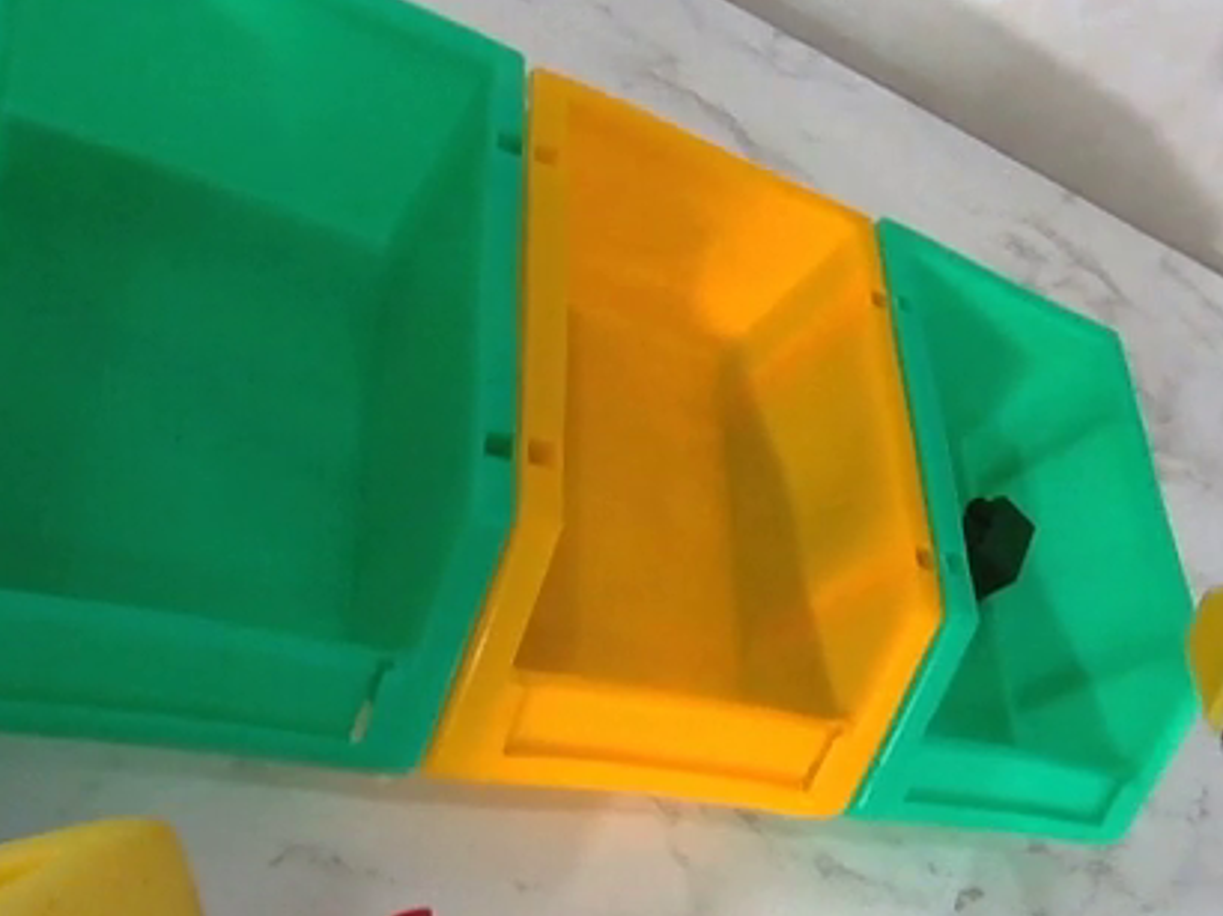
| the orange-yellow bin at 708,616 measured length (cm) | 18.3 |
| the green bin at 171,261 vs the orange-yellow bin at 708,616 nearer | green bin |
